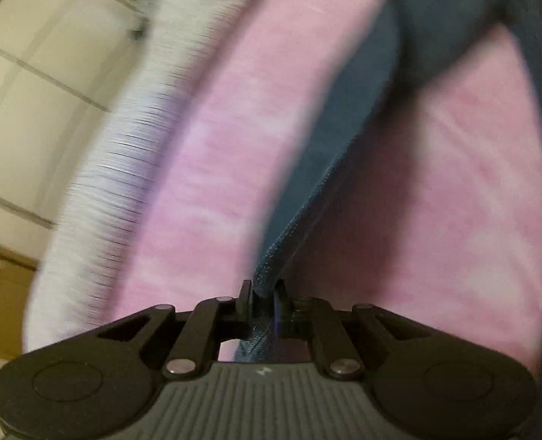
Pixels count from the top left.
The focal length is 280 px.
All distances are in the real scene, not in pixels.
The spot at 79,197 and the spot at 156,65: distance? -> roughly 15.2 inches
Estimate how far from the lens the spot at 25,266 is. -> roughly 47.2 inches
From this vantage point, how far off is the spot at 79,197? -> roughly 20.9 inches
From the camera, how far is the spot at 93,203? -> roughly 18.9 inches
How far away from the viewer does the spot at 485,102 sit? -> roughly 6.9 inches
Which of the spot at 217,286 and the spot at 403,301 is the camera farther from? -> the spot at 217,286
How far does the spot at 156,65 lie from the point of view of this shot? -> roughly 23.9 inches
Any idea how far the spot at 25,266 is from the spot at 93,203? -> roughly 54.7 inches
